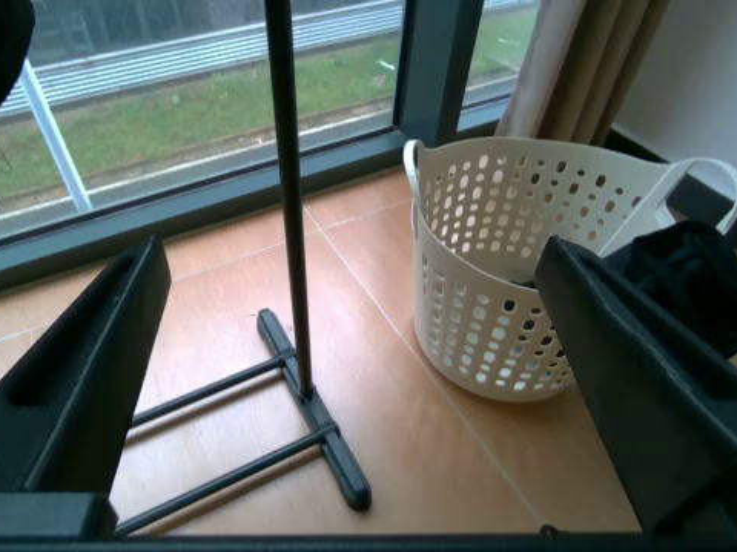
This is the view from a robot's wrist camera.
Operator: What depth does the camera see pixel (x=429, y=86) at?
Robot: 4.3 ft
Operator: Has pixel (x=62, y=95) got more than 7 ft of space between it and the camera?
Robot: No
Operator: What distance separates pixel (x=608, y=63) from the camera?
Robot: 4.0 ft
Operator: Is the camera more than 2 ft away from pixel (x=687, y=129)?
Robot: Yes
